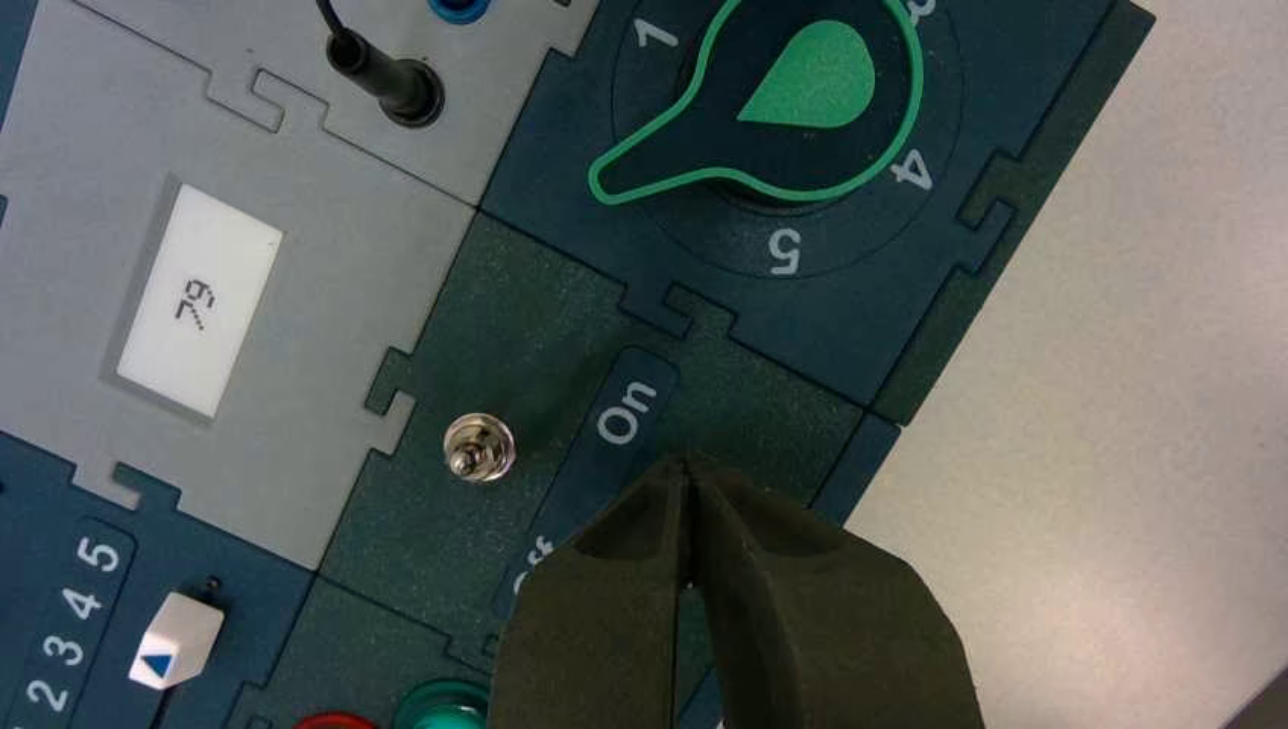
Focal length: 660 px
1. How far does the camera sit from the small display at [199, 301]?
6.0 inches
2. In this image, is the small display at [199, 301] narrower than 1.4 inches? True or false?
True
